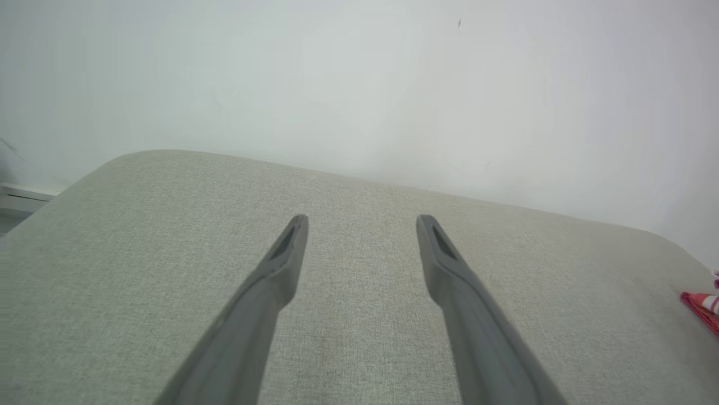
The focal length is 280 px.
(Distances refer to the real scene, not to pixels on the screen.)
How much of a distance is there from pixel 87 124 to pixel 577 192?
1.07 metres

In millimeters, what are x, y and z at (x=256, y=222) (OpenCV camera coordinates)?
(-106, 30, 287)

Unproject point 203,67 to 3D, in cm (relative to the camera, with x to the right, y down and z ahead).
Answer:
(-26.9, -21.9, 47.0)

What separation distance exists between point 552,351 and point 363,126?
1.428 feet

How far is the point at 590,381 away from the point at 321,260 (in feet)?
0.83

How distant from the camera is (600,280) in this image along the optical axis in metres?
0.33

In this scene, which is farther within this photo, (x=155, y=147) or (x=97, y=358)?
(x=155, y=147)

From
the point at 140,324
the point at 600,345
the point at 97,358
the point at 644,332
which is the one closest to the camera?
the point at 97,358

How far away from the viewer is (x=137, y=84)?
480 mm

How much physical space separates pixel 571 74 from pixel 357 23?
0.40 metres

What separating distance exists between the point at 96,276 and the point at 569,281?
47.1 centimetres

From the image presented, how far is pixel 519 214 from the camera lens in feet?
1.46

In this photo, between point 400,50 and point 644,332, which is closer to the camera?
point 644,332

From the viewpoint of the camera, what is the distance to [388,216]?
13.47 inches

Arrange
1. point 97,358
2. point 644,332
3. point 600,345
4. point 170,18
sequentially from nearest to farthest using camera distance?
point 97,358 → point 600,345 → point 644,332 → point 170,18

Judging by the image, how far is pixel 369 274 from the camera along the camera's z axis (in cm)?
25.8

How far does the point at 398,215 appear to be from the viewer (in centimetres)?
34.9

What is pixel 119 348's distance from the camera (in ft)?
0.57

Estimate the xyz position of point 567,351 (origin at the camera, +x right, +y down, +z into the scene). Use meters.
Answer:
(0.187, 0.140, 0.234)

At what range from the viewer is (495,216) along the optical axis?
411 millimetres

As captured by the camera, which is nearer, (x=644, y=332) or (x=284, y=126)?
(x=644, y=332)

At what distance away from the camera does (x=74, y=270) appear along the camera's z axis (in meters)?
0.21

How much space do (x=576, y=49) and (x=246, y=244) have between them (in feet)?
2.02
